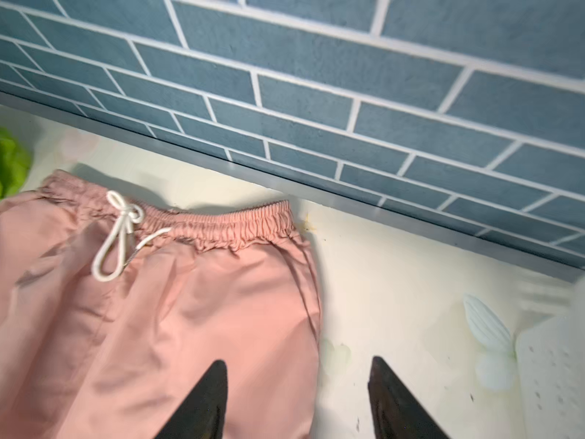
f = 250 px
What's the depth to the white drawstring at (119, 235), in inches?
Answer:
11.4
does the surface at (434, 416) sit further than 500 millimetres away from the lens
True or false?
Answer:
False.
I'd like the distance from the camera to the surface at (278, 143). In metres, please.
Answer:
0.293
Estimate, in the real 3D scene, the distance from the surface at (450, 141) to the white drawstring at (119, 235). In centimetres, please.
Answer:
35.5
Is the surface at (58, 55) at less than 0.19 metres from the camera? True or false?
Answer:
False.
